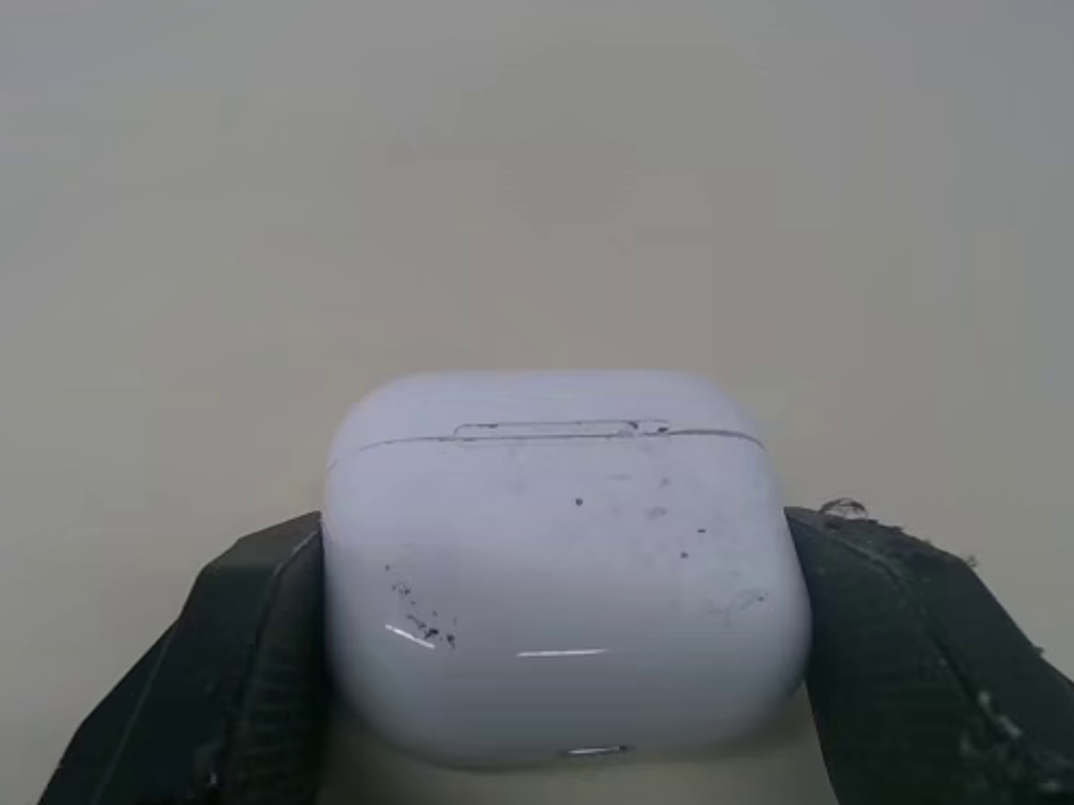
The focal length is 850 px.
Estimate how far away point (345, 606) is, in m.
0.082
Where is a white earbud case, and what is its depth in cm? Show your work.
Position in the image: (566, 563)
Opposite edges: (326, 578), (795, 553)
Apparent size = √((795 − 326)² + (578 − 553)²) = 470 px
Real size ≈ 4.7 cm
Depth = focal length × real size / apparent size = 850 × 4.7 / 470 = 8.5 cm
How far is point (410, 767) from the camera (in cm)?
9.3
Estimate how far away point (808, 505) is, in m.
0.112
